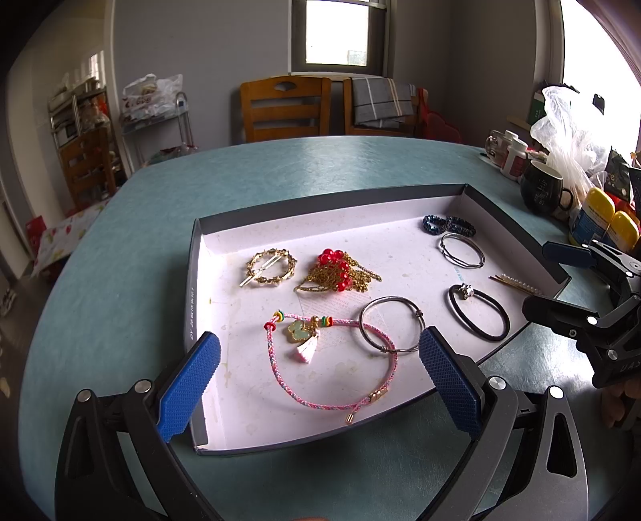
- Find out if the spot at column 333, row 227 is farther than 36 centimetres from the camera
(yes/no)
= No
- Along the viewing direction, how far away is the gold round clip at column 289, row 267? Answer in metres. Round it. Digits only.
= 0.19
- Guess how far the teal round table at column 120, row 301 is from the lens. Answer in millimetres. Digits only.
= 166
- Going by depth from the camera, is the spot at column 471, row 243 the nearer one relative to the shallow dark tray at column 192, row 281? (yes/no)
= No
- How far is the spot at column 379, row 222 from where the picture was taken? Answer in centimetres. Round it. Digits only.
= 24
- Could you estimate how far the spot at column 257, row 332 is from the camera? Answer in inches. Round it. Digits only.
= 6
